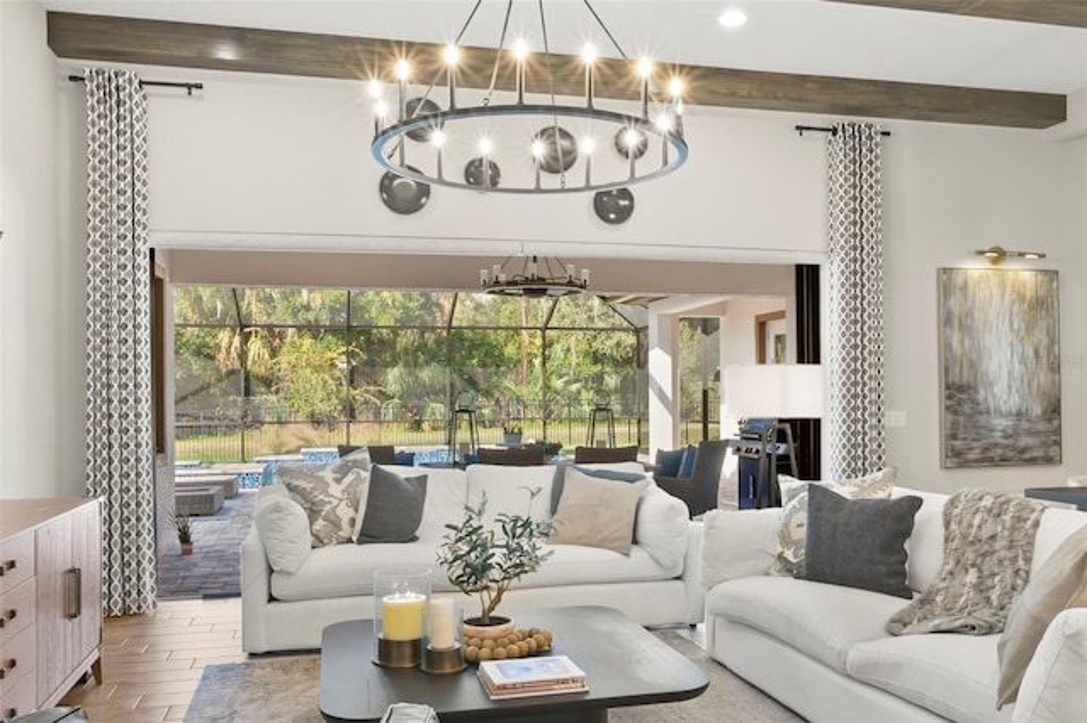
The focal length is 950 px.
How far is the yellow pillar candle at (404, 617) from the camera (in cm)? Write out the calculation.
Endpoints: (404, 593), (404, 640)
Real span ~ 15.8 cm
Apparent span = 640 - 593 = 47 px
Distance = focal length * real span / apparent span = 950 * 15.8 / 47 = 319.4 cm
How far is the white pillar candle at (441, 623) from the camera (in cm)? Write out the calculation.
Endpoints: (443, 597), (443, 650)
Real span ~ 17.7 cm
Apparent span = 650 - 597 = 53 px
Distance = focal length * real span / apparent span = 950 * 17.7 / 53 = 317.3 cm
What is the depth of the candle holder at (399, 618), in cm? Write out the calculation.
Endpoints: (403, 570), (403, 668)
Real span ~ 32.9 cm
Apparent span = 668 - 570 = 98 px
Distance = focal length * real span / apparent span = 950 * 32.9 / 98 = 318.9 cm
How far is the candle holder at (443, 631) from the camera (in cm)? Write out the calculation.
Endpoints: (443, 596), (443, 674)
Real span ~ 25.7 cm
Apparent span = 674 - 596 = 78 px
Distance = focal length * real span / apparent span = 950 * 25.7 / 78 = 313.0 cm
